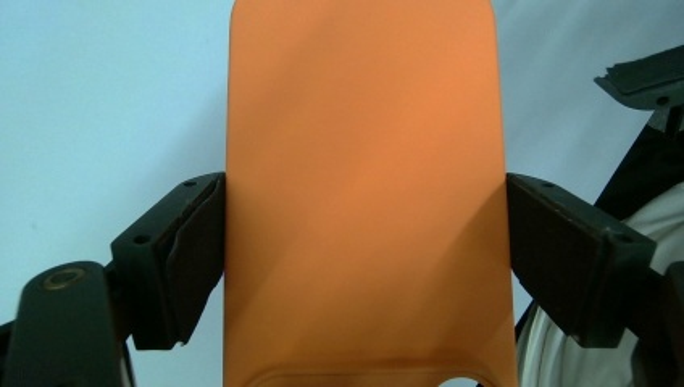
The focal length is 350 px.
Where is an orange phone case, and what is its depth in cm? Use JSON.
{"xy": [368, 302], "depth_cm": 8.3}
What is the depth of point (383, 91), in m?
0.088
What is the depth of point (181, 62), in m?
0.219
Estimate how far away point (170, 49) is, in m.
0.219
